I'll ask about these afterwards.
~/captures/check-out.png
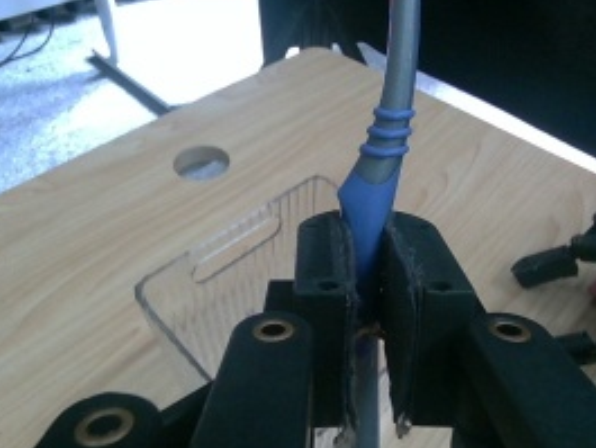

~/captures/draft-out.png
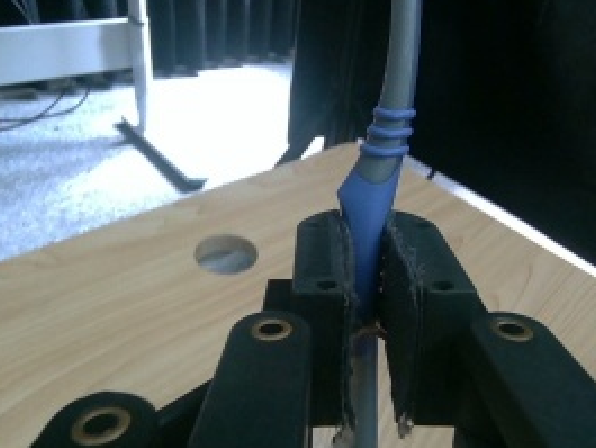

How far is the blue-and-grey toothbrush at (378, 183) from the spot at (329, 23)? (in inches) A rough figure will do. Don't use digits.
fifty-nine inches

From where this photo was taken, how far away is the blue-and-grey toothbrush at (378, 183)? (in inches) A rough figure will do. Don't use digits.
four inches

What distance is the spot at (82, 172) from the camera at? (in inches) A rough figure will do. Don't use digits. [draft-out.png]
fifty-nine inches

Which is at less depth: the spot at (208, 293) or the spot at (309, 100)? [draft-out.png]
the spot at (208, 293)

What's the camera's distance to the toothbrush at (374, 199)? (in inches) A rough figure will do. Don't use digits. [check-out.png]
four inches

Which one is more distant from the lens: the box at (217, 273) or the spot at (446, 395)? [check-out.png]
the box at (217, 273)

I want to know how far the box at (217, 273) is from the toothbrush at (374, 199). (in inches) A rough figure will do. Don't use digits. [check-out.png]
six inches

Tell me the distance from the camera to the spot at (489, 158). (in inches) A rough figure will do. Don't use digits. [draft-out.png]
fifty-three inches

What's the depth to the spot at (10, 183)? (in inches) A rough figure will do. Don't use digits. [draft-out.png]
fifty-five inches

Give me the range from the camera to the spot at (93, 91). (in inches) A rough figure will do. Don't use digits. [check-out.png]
sixty-two inches

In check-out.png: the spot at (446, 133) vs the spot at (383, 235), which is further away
the spot at (446, 133)

